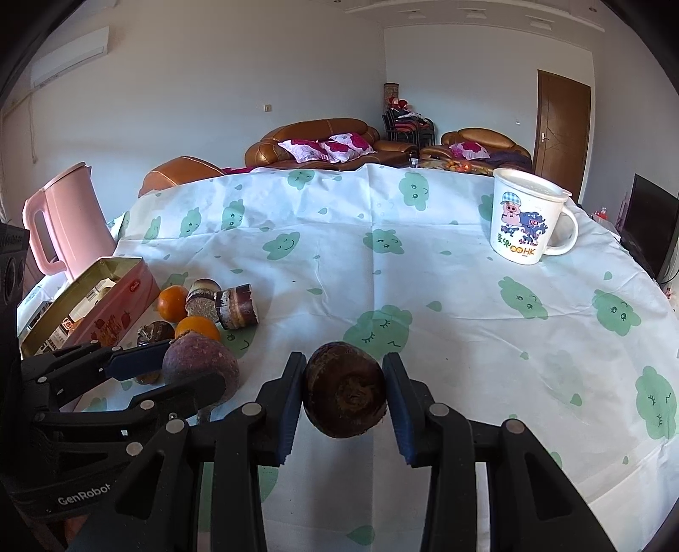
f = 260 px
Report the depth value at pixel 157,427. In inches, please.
About 3.0 in from the camera.
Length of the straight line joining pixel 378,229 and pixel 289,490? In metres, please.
Looks like 0.300 m.
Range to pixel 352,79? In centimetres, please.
Estimated at 290.5 cm.
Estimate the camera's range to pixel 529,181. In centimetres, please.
23.9 cm from the camera.
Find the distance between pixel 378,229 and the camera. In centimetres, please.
Its depth is about 33.0 cm.
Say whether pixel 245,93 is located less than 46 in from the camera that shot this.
No
